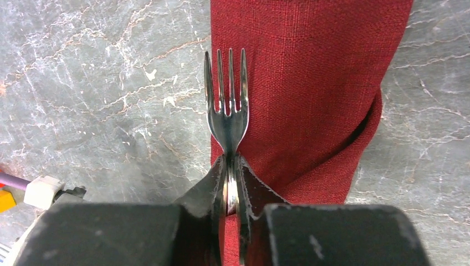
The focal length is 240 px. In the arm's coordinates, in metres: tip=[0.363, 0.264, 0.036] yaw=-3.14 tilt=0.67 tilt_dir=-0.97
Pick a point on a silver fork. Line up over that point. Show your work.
Silver fork: at (227, 122)
Spot straight below the gripper: (241, 150)
Gap right in the picture ≈ -0.001 m
Gap up in the picture ≈ 0.026 m
Picture right, in the arm's axes = (cos(yaw), sin(yaw)) = (cos(-3.14), sin(-3.14)) = (-1.000, -0.002)
Picture up, in the arm's axes = (-sin(yaw), cos(yaw)) = (0.002, -1.000)
Move = gap right × picture right + gap up × picture up = -0.001 × (-1.000, -0.002) + 0.026 × (0.002, -1.000) = (0.001, -0.026) m
Goal = tip + move = (0.363, 0.264) + (0.001, -0.026) = (0.364, 0.238) m
Distance to move = √(0.001² + (-0.026)²) = 0.026 m
Already lined up (within 0.02 m)? 0.026 ≥ 0.02, so no
